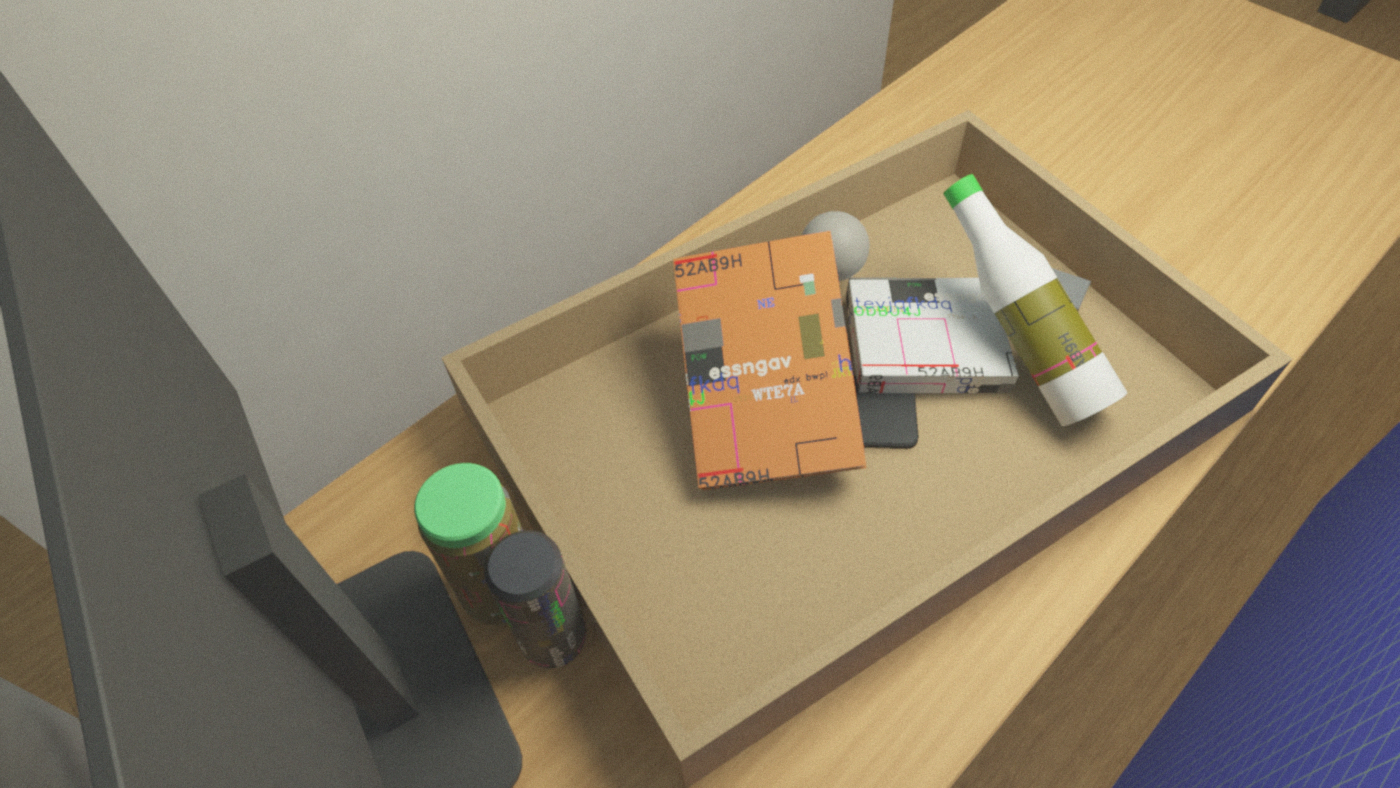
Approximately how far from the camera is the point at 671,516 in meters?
0.793

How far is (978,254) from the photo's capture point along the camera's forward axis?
822 millimetres

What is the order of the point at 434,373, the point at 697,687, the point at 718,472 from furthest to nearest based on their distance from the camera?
the point at 434,373, the point at 718,472, the point at 697,687

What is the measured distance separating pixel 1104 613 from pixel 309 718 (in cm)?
133.9

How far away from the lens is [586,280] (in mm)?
1475

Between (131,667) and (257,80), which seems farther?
(257,80)

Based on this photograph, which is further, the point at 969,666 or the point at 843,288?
the point at 843,288

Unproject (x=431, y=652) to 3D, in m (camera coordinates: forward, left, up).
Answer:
(0.723, 0.208, -0.200)

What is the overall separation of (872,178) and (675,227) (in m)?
0.653

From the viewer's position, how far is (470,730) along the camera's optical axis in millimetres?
687

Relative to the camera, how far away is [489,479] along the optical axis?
2.136 ft

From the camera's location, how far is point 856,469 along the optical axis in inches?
30.86

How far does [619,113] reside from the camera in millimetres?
1307

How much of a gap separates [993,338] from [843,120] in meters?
0.377

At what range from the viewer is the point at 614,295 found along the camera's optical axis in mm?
860

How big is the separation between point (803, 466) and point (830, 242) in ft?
0.638

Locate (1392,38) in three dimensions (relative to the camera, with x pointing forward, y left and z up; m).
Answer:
(2.376, -1.764, 0.905)
